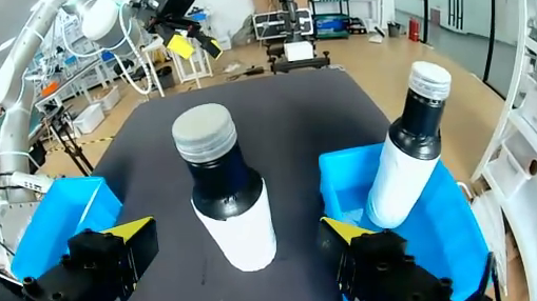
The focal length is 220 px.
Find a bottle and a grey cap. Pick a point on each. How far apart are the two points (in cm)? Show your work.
Bottle: at (230, 198), depth ≈ 15.8 cm
Grey cap: at (204, 132), depth ≈ 13.0 cm
Difference across the image ≈ 4.8 cm
Depth difference = 15.8 − 13.0 = 2.8 cm
Total distance = √(difference across the image² + depth difference²) = √(4.8² + 2.8²) = 5.6 cm
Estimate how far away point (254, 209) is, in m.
0.169
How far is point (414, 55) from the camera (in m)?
2.390
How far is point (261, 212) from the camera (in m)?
0.176
